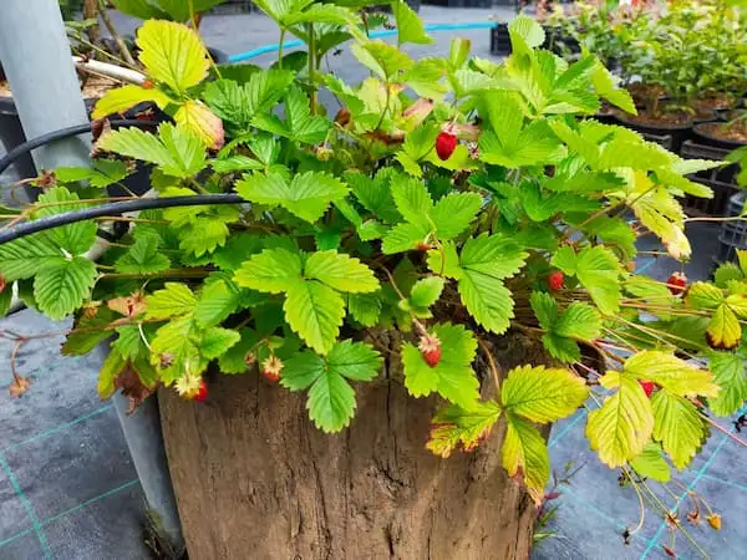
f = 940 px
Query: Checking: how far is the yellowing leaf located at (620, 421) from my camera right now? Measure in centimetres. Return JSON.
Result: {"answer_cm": 58.0}
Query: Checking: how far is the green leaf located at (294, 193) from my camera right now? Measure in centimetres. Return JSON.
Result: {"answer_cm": 58.8}
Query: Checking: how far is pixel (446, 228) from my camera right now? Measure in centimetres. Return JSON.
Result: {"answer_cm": 59.5}
